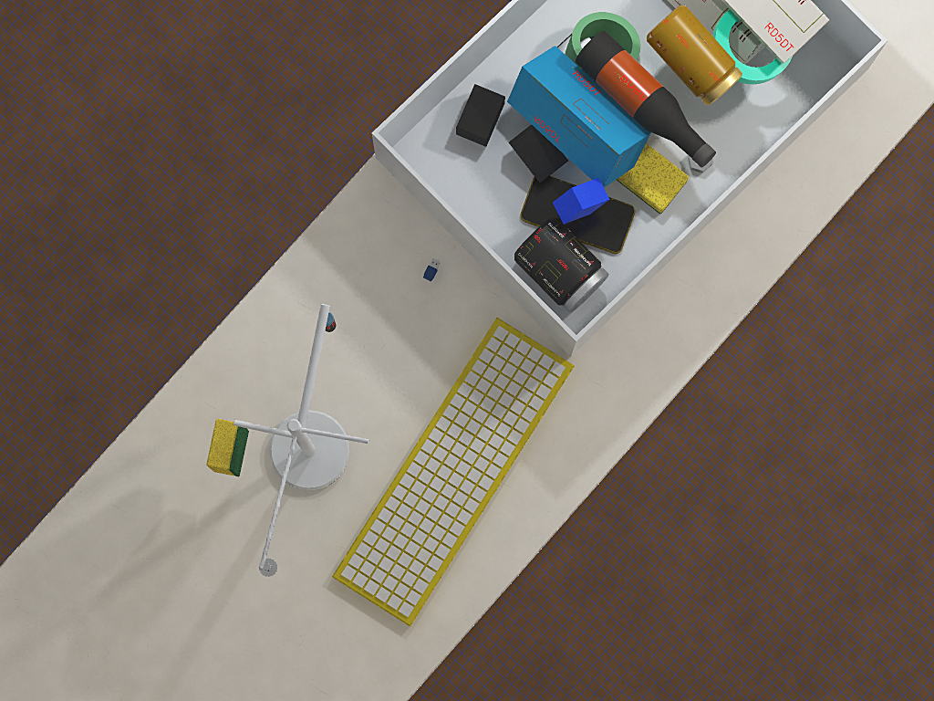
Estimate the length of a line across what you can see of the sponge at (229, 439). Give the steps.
True size ≈ 7.0 cm
Edges: (222, 472), (233, 421)
Apparent size = sqrt((233 - 222)^2 + (472 - 421)^2) = 52 px
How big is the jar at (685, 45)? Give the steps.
True size ≈ 12.9 cm
Edges: (663, 20), (725, 90)
Apparent size = sqrt((725 - 663)^2 + (90 - 20)^2) = 94 px
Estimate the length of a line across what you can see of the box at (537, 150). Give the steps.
True size ≈ 7.3 cm
Edges: (523, 132), (554, 172)
Apparent size = sqrt((554 - 523)^2 + (172 - 132)^2) = 51 px
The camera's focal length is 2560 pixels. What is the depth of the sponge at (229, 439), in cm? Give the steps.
Distance from the camera = focal length * true size / apparent size = 2560 * 7.0 / 52 = 344.6 cm
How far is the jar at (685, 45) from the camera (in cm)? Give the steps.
Distance from the camera = focal length * true size / apparent size = 2560 * 12.9 / 94 = 351.3 cm
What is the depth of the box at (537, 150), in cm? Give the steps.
Distance from the camera = focal length * true size / apparent size = 2560 * 7.3 / 51 = 366.4 cm
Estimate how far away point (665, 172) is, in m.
3.636
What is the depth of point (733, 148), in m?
3.671
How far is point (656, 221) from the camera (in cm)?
365.7
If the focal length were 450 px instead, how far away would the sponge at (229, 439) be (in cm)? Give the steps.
Distance from the camera = focal length * true size / apparent size = 450 * 7.0 / 52 = 60.6 cm
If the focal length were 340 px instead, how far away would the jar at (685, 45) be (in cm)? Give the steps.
Distance from the camera = focal length * true size / apparent size = 340 * 12.9 / 94 = 46.7 cm
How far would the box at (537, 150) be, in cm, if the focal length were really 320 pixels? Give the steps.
Distance from the camera = focal length * true size / apparent size = 320 * 7.3 / 51 = 45.8 cm
